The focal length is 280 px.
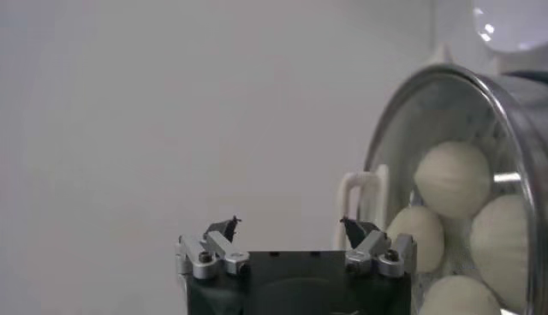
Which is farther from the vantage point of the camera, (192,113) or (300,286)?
(192,113)

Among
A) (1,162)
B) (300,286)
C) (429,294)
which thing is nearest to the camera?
(300,286)

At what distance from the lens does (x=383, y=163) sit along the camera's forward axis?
0.364 metres

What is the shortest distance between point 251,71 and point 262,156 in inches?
7.66

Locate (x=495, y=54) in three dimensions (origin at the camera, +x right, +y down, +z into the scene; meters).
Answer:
(0.378, -0.179, 0.478)

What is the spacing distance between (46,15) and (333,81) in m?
0.629

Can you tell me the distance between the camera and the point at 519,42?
0.406 m

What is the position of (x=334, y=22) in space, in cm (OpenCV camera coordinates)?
(13.9, -32.1, 66.2)

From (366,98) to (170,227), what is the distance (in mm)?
511

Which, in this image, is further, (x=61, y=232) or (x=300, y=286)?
(x=61, y=232)

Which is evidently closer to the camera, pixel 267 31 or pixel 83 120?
pixel 83 120

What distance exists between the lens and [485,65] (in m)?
0.502

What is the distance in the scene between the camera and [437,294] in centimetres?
24.9

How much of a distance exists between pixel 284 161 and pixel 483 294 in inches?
17.07

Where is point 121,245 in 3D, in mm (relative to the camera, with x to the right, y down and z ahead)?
(-314, 176, 569)

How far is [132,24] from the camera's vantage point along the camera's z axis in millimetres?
621

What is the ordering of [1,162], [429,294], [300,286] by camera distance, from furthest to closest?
[1,162]
[429,294]
[300,286]

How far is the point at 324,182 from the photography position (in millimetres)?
617

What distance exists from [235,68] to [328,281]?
1.877 ft

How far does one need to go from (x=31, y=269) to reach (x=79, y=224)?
0.116 m

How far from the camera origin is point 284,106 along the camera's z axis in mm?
636

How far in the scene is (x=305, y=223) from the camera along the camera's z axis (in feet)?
1.979

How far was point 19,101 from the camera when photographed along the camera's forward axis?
565 millimetres
